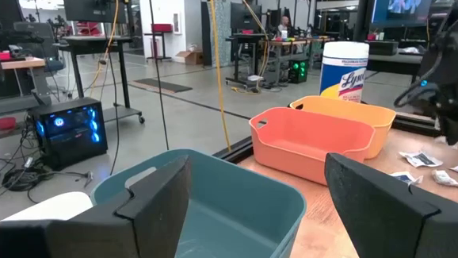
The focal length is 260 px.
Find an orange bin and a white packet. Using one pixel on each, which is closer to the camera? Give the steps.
Orange bin: at (299, 135), depth ≈ 55.7 cm
White packet: at (442, 179), depth ≈ 44.4 cm
Compare the depths: 44.4 < 55.7
Closer: white packet
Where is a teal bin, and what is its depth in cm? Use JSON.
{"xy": [247, 209], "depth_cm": 31.7}
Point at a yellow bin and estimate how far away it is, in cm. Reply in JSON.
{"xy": [377, 116], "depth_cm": 57.8}
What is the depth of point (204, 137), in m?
2.273
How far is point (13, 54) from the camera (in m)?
1.652
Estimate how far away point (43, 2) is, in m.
3.621
